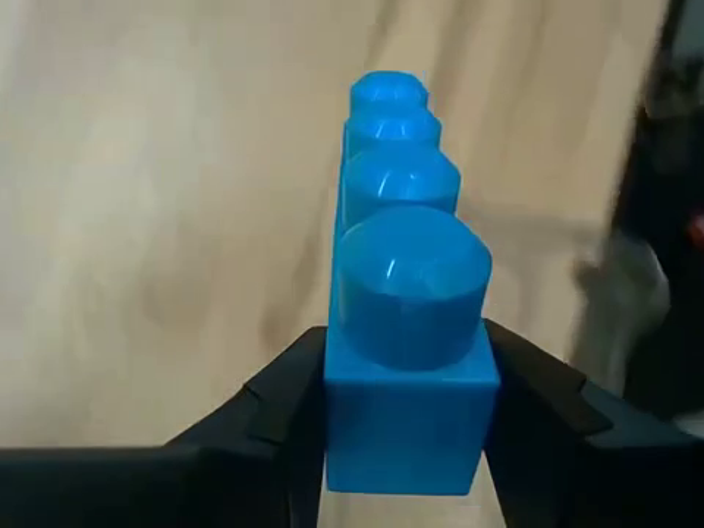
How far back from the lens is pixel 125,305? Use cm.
27.7 centimetres
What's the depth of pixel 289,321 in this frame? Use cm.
31.1 centimetres
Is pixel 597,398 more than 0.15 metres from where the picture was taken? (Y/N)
N
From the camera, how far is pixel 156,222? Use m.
0.280 metres
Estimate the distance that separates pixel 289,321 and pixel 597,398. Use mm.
254 millimetres
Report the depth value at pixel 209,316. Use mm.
293 millimetres
